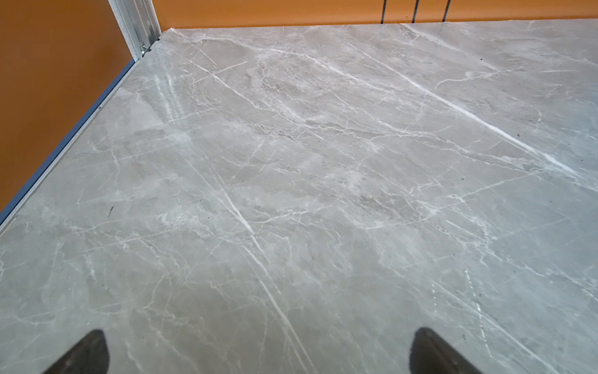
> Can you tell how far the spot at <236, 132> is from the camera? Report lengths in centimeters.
26.6 centimeters.
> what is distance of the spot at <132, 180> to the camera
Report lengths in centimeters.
23.4 centimeters.
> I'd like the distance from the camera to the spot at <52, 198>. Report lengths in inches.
8.8 inches.
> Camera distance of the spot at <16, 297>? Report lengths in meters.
0.178 meters.
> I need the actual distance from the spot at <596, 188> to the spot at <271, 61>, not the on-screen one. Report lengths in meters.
0.279 meters.
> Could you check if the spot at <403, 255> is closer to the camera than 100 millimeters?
No.
